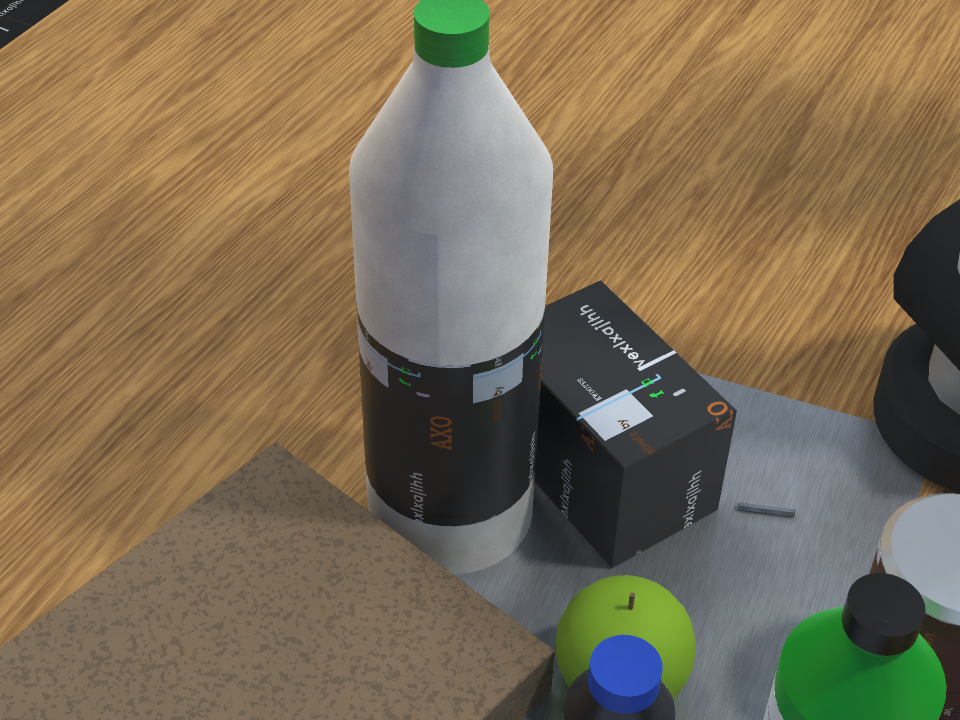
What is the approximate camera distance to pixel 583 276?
98.5cm

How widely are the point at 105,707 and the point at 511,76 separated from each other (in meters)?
0.572

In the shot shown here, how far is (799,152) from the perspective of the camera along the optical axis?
1.074 metres

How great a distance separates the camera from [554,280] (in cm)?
98.2

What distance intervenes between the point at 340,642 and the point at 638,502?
16.5 cm

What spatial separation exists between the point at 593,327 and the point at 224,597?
0.235 metres

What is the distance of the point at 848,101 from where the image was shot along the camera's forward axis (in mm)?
1114

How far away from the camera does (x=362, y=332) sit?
29.01 inches

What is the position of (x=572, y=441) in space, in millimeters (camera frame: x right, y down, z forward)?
(47, 41, 808)

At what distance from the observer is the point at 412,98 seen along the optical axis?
0.648 metres

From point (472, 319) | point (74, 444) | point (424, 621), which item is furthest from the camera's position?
point (74, 444)

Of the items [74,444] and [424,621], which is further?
[74,444]

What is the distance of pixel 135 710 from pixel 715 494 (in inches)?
12.49

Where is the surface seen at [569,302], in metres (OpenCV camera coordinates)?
(0.048, -0.031, 0.852)

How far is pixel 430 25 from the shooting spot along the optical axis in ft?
2.056

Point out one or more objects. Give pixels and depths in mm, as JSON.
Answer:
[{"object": "box", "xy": [625, 427], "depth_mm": 790}]

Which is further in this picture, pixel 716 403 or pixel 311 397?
pixel 311 397

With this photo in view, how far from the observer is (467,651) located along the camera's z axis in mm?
750
